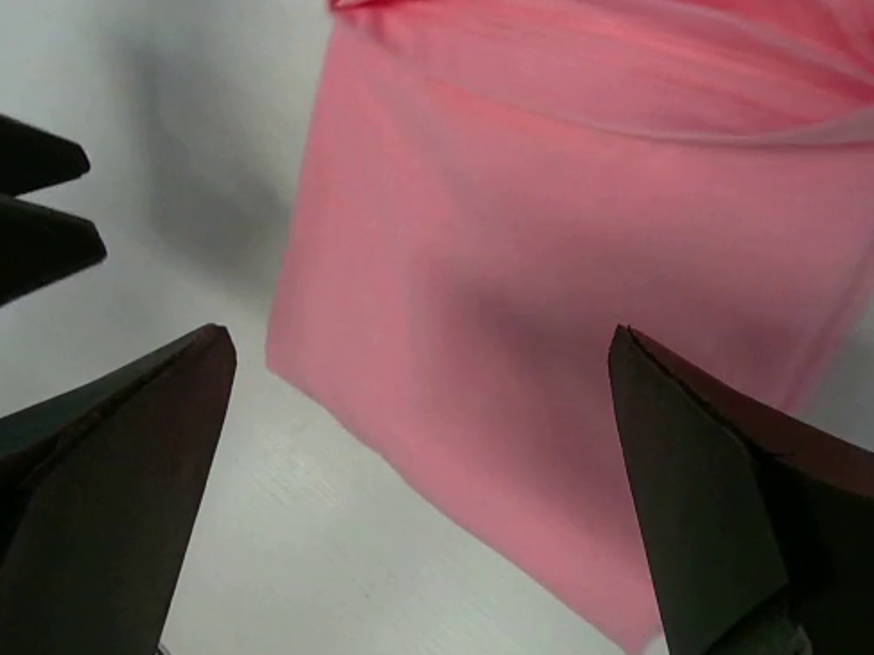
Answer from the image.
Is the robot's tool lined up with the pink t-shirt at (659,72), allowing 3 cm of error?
No.
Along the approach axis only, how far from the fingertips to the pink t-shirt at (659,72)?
About 7.6 cm along the axis.
